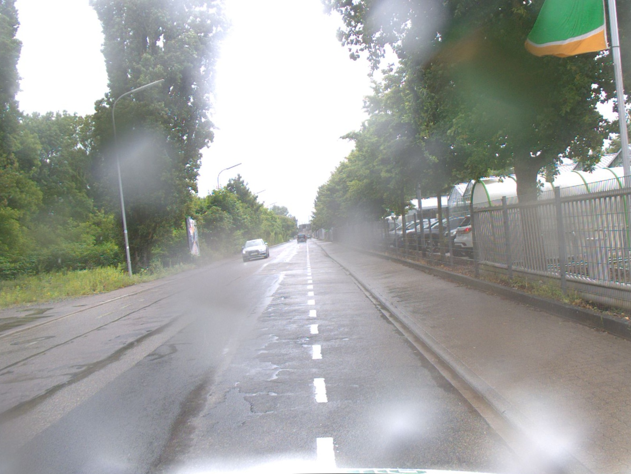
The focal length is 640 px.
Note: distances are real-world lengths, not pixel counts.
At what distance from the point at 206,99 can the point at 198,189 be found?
22.8 ft

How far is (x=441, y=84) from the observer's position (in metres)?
13.2

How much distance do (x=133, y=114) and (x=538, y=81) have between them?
3761cm

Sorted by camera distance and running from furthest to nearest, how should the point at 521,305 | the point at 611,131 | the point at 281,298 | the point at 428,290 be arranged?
the point at 281,298
the point at 428,290
the point at 611,131
the point at 521,305

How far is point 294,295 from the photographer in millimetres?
16474

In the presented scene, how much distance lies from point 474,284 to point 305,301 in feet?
12.4

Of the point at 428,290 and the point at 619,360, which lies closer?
the point at 619,360

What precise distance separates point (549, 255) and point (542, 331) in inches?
111

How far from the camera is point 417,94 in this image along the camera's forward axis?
54.8 feet

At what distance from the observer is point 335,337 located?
9.46 m

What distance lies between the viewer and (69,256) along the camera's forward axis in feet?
215

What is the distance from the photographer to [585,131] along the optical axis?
38.4 ft

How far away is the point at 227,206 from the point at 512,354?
59.2 metres

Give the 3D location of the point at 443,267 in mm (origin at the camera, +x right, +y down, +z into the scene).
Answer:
(3672, 837, 18069)

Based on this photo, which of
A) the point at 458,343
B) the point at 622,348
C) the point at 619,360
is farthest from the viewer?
the point at 458,343

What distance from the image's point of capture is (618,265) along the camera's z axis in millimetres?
8295

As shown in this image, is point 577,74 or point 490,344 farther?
point 577,74

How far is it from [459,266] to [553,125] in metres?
7.86

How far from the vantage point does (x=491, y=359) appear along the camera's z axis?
710cm

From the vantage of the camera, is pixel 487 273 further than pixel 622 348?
Yes

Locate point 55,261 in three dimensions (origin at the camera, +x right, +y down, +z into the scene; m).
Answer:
(-26.05, 2.30, 65.18)

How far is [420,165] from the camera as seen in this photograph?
20417 mm

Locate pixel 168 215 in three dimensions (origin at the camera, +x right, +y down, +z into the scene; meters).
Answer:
(-10.41, -1.47, 45.70)
